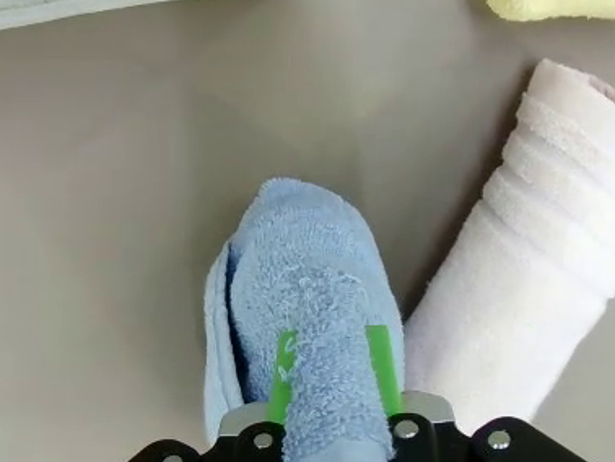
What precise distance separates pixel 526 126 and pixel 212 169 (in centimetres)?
15.7

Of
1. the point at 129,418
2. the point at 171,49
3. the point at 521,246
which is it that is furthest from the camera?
the point at 129,418

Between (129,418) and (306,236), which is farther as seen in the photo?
(129,418)

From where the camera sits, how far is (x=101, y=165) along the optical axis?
29.4cm

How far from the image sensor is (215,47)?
0.28 meters

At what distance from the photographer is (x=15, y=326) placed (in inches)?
12.87

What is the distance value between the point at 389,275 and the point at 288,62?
12.8 centimetres

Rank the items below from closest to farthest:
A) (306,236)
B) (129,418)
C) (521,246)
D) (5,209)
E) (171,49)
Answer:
(306,236) → (521,246) → (171,49) → (5,209) → (129,418)

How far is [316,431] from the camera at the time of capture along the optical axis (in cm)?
10.8

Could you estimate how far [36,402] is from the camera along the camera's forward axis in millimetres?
348

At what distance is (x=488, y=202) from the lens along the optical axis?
269 mm

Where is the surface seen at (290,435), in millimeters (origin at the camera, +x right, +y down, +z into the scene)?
(-3, 40, 110)

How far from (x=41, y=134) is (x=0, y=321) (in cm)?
12.4

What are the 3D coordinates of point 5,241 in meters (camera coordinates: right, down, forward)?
(-0.172, 0.008, 0.307)

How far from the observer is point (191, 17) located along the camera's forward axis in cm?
27.0

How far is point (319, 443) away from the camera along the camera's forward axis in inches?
4.13

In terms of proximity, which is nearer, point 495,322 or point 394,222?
point 495,322

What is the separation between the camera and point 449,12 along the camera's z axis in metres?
0.27

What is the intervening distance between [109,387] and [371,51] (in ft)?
0.82

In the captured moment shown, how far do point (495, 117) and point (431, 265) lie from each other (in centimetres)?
8.8

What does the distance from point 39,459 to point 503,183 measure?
0.35 metres

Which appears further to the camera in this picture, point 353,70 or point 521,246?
point 353,70

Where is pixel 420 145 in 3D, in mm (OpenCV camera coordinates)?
(59, -44, 298)
